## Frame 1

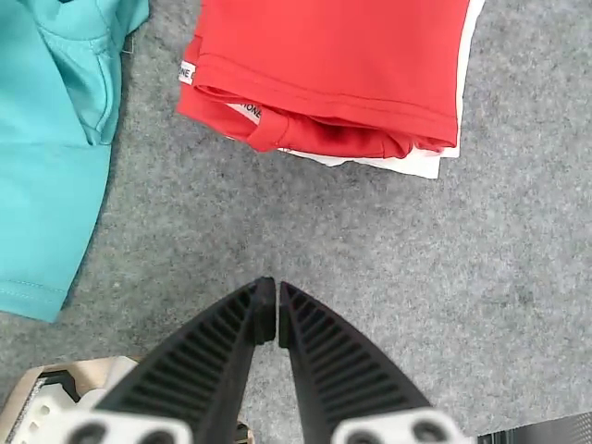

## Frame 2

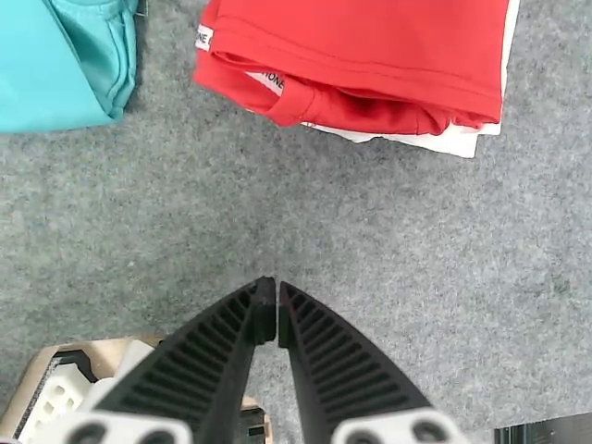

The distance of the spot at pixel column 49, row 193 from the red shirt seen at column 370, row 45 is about 17.7 centimetres.
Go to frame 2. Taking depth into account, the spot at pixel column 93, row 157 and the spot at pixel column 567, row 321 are 31.7 centimetres apart.
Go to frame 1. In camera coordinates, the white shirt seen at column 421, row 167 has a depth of 27.2 centimetres.
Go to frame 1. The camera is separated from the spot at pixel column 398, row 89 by 21.6 centimetres.
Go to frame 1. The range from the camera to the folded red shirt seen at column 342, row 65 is 21.5 centimetres.
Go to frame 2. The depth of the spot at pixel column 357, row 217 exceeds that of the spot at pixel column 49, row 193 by 3.3 centimetres.
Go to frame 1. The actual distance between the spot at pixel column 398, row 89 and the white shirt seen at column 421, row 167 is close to 7.2 centimetres.
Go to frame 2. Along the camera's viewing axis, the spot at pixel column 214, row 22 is 19.7 centimetres out.
